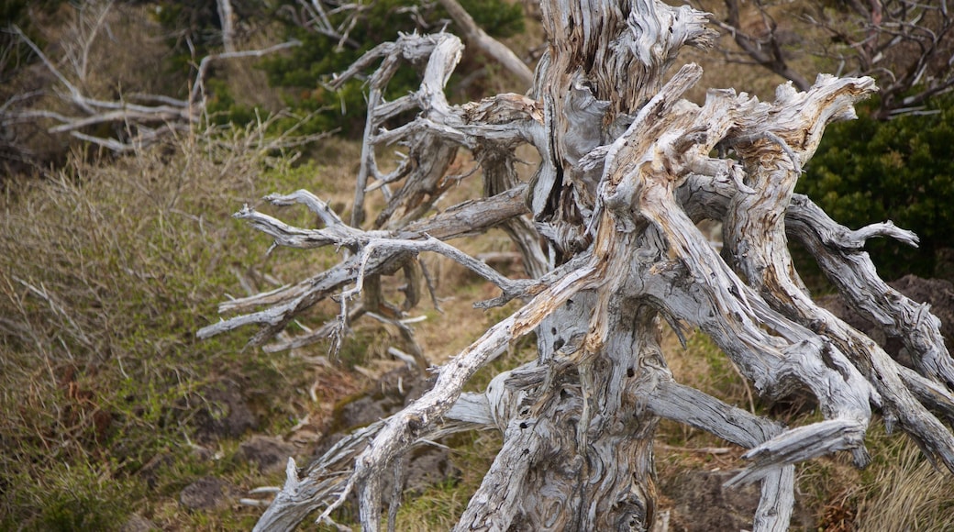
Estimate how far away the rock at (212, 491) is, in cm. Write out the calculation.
Edges: (179, 493), (238, 493)
Actual size ≈ 39.4 cm
Size in pixels = 238 - 179 = 59 px
Focal length ≈ 790 px
Distance from the camera = focal length · actual size / size in pixels = 790 · 39.4 / 59 = 527.6 cm
